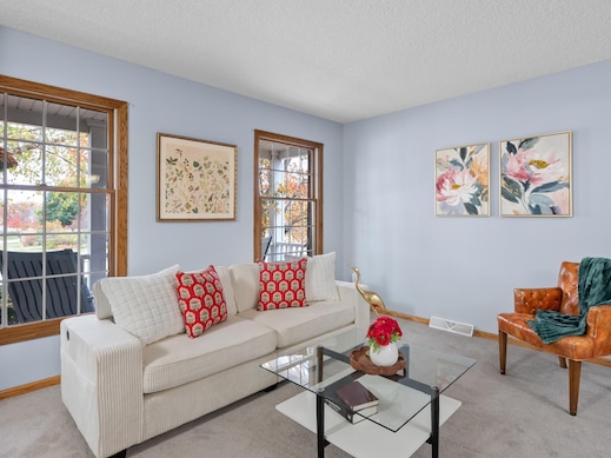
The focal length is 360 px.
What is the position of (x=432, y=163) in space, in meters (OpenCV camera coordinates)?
(1.47, -0.76, 4.10)

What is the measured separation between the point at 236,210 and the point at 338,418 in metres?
2.52

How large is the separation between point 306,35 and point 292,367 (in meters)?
2.26

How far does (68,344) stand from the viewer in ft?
7.64

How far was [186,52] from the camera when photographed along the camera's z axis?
294 centimetres

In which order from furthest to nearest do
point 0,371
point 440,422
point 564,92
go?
point 564,92 → point 0,371 → point 440,422

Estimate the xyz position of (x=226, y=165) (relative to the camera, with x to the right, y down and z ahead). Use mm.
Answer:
(-821, -670, 3827)

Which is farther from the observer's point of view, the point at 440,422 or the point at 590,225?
the point at 590,225

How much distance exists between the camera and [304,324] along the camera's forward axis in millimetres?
2781

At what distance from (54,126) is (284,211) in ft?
8.00

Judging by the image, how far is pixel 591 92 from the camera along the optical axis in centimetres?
300

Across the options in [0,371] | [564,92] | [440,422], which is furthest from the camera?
[564,92]

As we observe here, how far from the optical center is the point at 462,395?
2520 mm

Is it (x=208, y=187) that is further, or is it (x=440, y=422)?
(x=208, y=187)

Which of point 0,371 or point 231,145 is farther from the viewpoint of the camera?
point 231,145

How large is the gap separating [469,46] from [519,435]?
268 cm

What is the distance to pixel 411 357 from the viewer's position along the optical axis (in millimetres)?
2176

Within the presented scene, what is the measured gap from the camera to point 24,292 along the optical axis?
2.86m

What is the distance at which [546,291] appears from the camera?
9.56 ft

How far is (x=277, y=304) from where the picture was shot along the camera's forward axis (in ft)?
10.2

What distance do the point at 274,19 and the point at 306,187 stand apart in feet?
8.52

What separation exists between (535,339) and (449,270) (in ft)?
5.06

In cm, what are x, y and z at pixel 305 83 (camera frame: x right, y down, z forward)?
(0, -144, 354)
